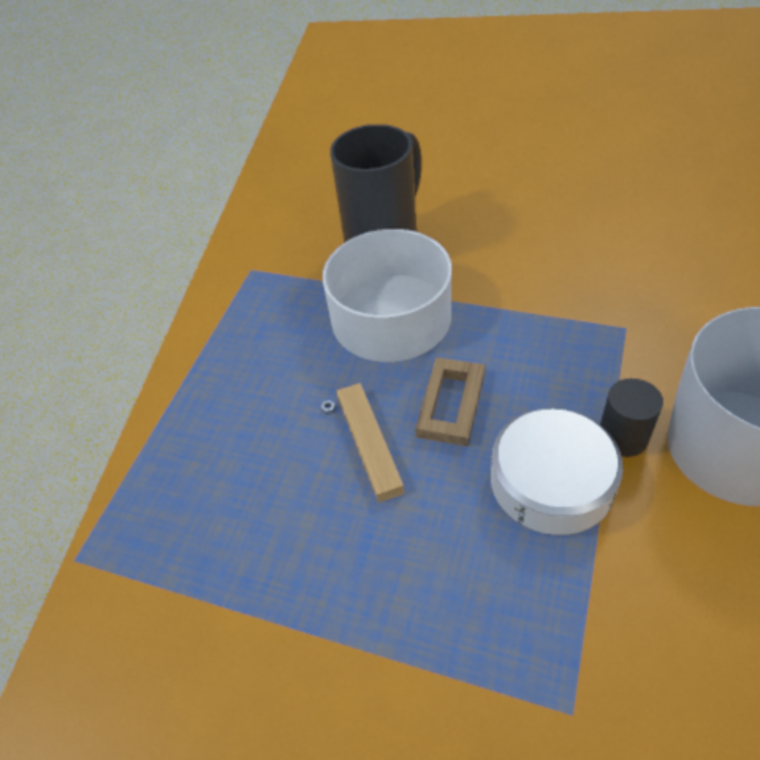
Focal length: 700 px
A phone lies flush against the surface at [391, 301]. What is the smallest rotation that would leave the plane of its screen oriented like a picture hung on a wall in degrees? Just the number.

90

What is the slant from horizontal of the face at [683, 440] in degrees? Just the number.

86

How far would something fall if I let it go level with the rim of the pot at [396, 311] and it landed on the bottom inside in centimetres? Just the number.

5

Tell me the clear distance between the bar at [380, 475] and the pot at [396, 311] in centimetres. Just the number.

3

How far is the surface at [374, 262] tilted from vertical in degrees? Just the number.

0

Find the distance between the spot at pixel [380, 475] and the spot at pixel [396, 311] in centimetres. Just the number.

17

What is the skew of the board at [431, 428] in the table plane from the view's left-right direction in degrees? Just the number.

75

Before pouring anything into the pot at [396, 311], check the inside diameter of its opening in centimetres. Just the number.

10

